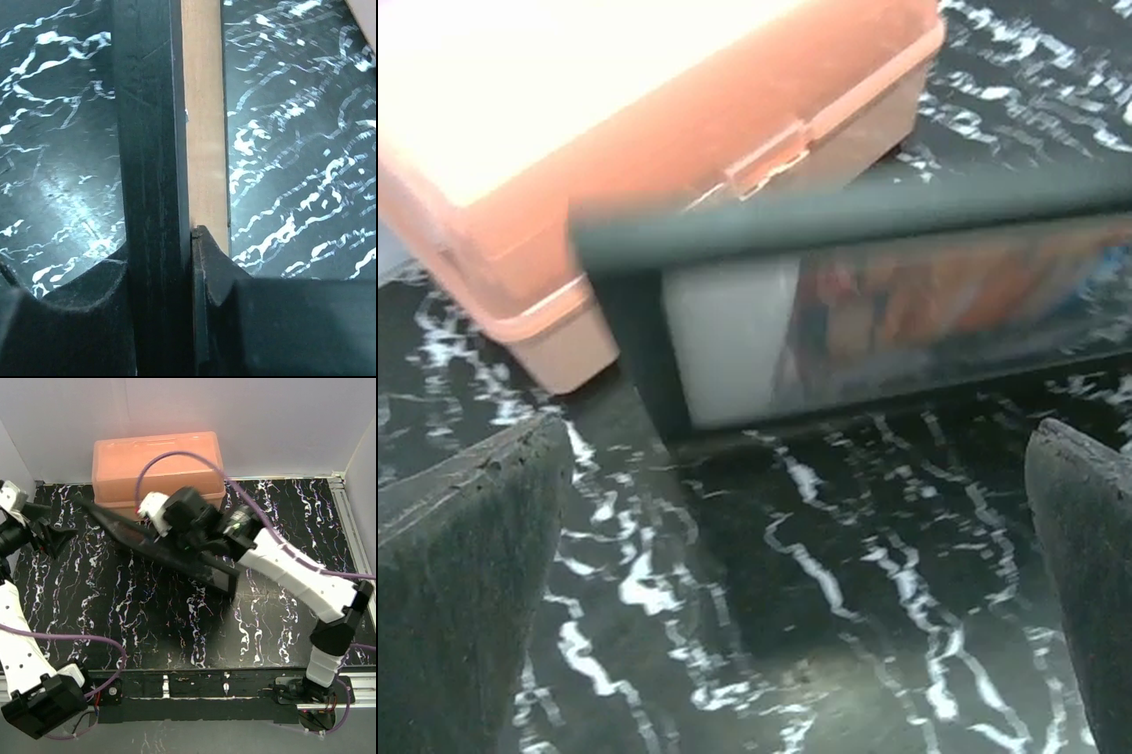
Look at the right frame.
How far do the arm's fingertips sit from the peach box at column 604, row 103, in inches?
13.3
